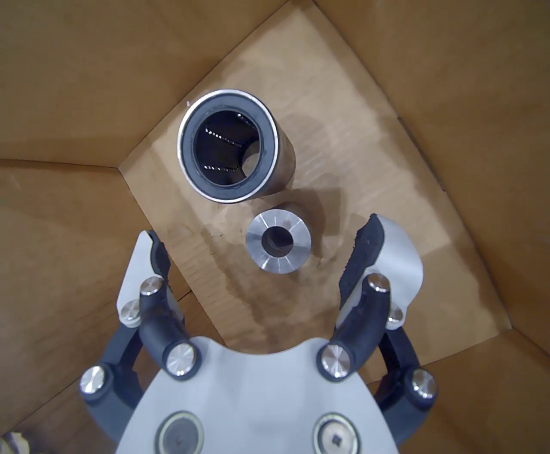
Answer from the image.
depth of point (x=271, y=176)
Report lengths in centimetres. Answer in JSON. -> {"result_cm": 9.1}
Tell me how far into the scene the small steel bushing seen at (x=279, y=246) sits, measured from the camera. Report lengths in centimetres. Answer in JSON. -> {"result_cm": 12.4}
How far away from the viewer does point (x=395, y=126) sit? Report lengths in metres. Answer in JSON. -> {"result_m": 0.131}
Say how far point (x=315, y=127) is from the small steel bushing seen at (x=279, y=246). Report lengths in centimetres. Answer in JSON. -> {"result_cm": 9.0}
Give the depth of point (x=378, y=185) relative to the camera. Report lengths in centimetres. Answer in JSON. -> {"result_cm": 14.0}
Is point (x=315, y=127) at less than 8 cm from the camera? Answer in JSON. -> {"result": false}
